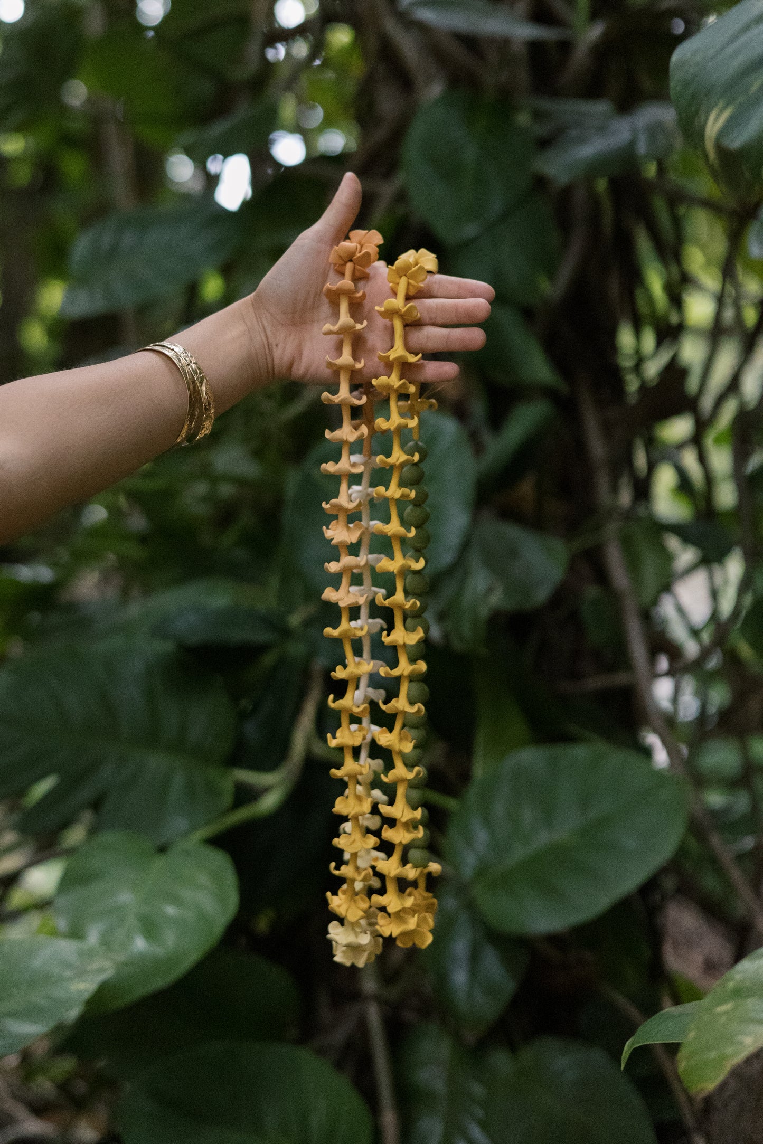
which farther the lei string @ (349, 596) or the large green leaf @ (564, 833) ... The large green leaf
depth to the engraved gold bracelet @ (195, 393) ... 0.92 metres
real distance the lei string @ (349, 596) to the engraved gold bracelet @ (195, 393) ... 0.21 metres
the point at (122, 740) depth from viewpoint ... 1.21 metres
camera-to-point at (557, 863) distance ... 1.06 metres
the large green leaf @ (564, 833) to the point at (557, 863) straight line ... 0.03 metres
depth to the point at (500, 594) ... 1.20 metres
spatial distance the point at (122, 740) to the point at (481, 842) ... 0.36 metres
